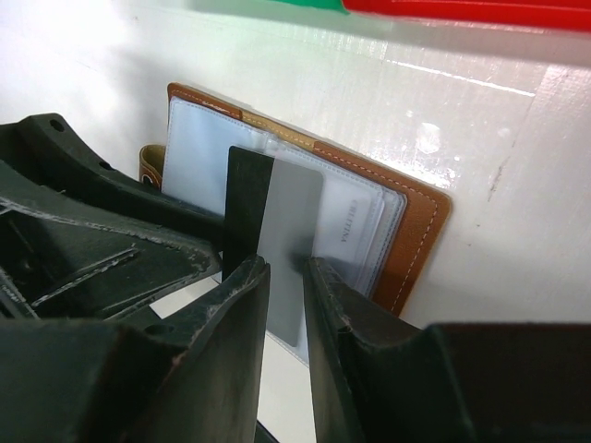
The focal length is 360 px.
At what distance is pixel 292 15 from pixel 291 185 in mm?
68

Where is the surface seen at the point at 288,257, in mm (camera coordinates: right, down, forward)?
(-2, 17, 163)

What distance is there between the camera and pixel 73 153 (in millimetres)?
183

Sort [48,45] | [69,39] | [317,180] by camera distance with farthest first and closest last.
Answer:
[48,45]
[69,39]
[317,180]

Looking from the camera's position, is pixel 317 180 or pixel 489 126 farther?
pixel 317 180

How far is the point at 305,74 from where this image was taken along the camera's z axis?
0.147 metres

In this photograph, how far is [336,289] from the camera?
0.338 ft

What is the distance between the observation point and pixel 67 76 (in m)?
0.296

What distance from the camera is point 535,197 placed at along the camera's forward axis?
0.344 feet

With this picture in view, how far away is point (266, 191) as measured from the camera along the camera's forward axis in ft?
0.528

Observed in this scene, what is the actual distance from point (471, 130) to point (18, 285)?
184 millimetres

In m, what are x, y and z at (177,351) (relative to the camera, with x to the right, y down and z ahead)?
(-0.013, 0.015, 0.042)

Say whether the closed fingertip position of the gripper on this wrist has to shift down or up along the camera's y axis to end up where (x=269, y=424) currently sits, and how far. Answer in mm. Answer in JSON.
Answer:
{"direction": "down", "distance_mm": 106}

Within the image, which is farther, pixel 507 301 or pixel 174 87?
pixel 174 87

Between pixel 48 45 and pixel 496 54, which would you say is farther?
pixel 48 45

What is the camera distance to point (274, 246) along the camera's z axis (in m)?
0.166

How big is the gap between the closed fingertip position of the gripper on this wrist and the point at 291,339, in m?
0.050

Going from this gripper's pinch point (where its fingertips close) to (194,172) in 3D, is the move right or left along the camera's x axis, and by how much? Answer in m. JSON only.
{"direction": "left", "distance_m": 0.050}

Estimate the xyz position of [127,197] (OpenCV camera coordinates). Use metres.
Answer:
(-0.084, -0.011, 0.183)

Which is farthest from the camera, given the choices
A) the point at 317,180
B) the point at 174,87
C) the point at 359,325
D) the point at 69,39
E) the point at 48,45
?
the point at 48,45

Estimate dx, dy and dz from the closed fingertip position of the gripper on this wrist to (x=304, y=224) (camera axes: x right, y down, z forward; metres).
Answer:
(0.007, -0.016, 0.004)

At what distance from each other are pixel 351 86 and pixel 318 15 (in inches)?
1.21

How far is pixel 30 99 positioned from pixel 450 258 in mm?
428

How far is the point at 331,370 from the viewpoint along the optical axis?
0.209 feet

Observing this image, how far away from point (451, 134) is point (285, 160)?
65 millimetres

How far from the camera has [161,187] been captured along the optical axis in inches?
8.39

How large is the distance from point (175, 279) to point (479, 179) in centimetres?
13.1
